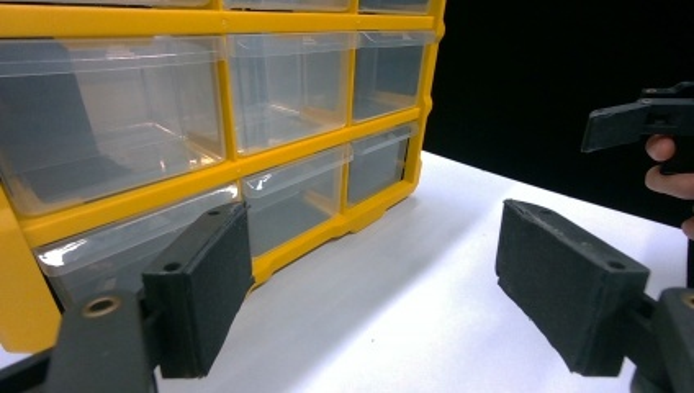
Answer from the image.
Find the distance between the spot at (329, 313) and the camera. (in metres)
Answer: 0.286
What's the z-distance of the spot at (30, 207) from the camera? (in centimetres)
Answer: 17.1
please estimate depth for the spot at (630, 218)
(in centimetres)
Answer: 45.1
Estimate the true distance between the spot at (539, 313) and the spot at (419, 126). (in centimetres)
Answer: 34.4
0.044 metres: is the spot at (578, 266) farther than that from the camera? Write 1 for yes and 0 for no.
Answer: 1
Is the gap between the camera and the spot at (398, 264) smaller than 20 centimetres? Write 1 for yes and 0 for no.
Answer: 0
